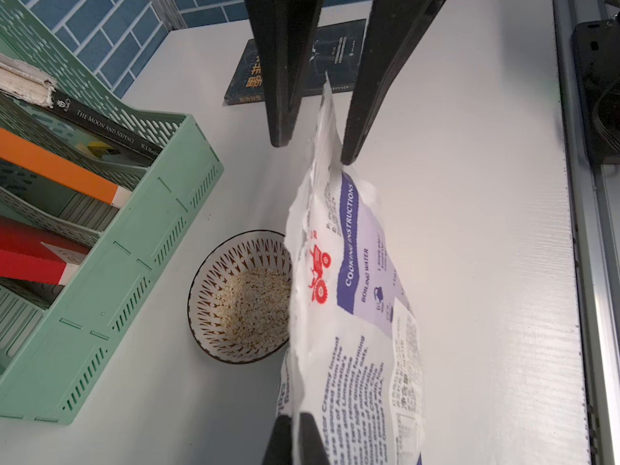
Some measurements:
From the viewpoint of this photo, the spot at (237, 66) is 21.3 inches away.
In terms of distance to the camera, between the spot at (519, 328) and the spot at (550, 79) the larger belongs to the spot at (550, 79).
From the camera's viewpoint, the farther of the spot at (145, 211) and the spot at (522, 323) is the spot at (145, 211).
